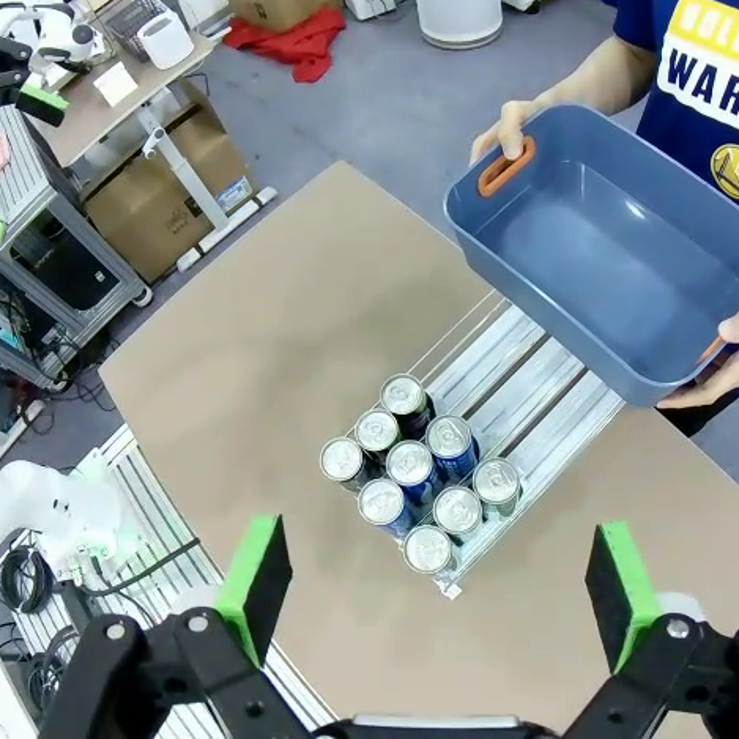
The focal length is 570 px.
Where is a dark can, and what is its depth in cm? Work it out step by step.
Pixel: (407, 401)
Endpoints: (395, 415), (427, 393)
Span in the image = √((427 − 395)² + (415 − 393)²) = 39 px
Actual span ≈ 4.5 cm
Depth = focal length × actual span / span in the image = 570 × 4.5 / 39 = 65.8 cm
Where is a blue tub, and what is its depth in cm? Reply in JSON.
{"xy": [604, 238], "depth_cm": 55.9}
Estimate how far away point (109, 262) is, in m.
1.75
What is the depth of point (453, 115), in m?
2.17
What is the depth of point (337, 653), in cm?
68.1
